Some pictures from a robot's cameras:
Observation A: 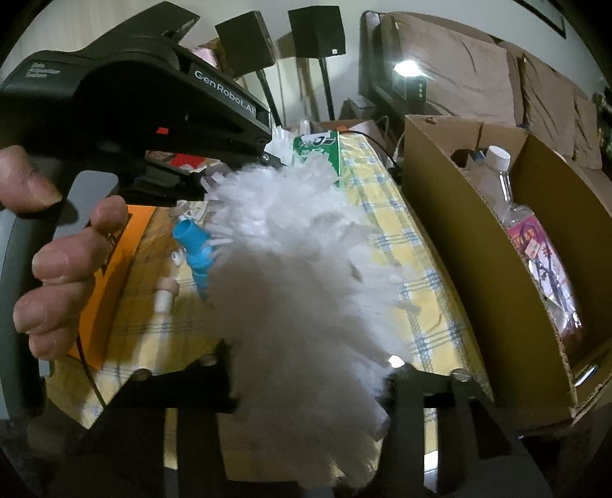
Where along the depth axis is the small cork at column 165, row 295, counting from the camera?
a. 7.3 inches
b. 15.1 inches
a
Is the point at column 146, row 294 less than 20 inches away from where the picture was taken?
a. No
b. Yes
b
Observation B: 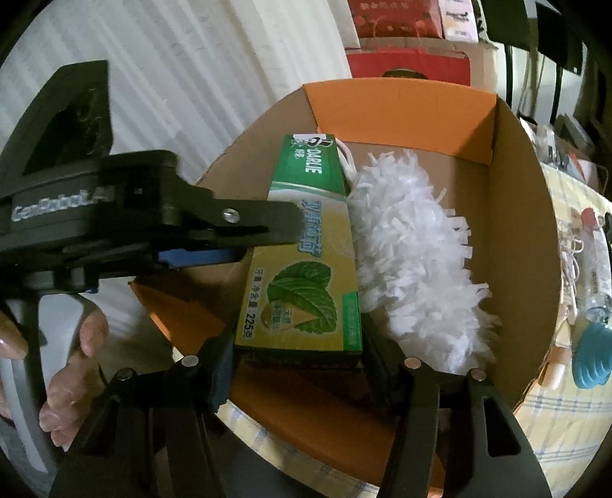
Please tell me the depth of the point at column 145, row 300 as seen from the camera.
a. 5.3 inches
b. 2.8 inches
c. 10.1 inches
a
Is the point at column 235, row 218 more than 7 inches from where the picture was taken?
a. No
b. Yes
a
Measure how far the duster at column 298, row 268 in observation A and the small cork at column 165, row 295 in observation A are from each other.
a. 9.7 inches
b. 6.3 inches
b
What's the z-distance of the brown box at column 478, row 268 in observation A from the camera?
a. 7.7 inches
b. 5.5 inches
b
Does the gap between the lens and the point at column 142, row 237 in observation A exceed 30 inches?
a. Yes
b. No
b
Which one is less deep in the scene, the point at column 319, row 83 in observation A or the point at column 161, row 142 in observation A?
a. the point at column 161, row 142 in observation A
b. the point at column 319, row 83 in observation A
a
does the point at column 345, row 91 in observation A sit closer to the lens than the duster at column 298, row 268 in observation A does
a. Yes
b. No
b
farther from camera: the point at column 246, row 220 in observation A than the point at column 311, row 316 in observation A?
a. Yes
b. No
a
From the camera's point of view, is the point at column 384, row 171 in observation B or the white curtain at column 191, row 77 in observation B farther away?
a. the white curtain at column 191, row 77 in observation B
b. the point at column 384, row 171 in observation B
a
